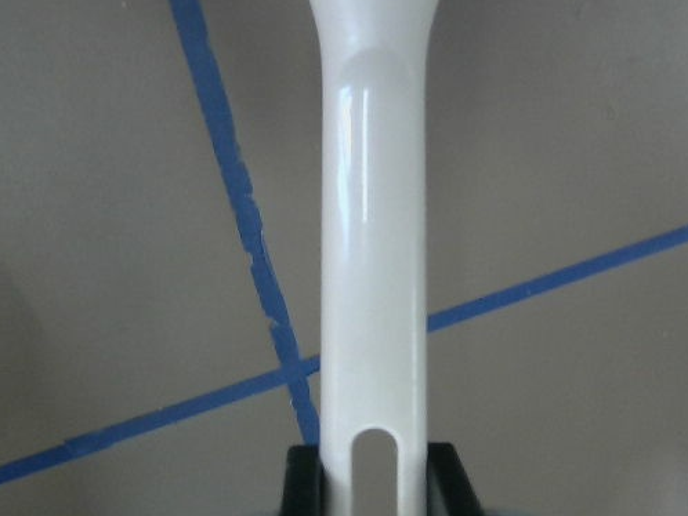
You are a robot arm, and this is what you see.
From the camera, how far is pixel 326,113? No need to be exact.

about 14 cm

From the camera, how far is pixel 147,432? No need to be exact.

about 28 cm

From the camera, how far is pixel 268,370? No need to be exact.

about 29 cm

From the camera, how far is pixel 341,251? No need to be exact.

about 14 cm

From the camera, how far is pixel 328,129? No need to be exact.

about 14 cm

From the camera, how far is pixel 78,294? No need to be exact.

about 25 cm

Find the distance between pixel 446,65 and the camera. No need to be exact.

about 25 cm

